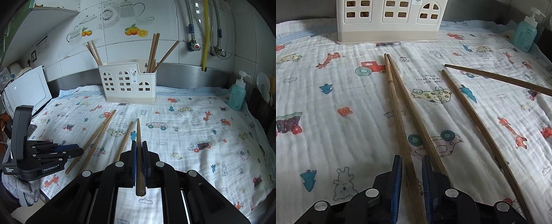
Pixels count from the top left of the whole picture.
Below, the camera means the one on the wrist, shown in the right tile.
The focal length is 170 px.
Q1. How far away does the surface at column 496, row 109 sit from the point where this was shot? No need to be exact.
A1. Maybe 20 cm.

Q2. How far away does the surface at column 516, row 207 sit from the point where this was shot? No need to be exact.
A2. Maybe 12 cm.

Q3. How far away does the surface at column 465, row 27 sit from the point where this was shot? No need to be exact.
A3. Maybe 43 cm.

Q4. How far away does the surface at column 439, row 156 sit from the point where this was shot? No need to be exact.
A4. Maybe 14 cm.

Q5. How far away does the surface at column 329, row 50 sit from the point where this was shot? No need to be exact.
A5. Maybe 23 cm.

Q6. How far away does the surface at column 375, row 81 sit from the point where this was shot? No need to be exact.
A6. Maybe 20 cm.

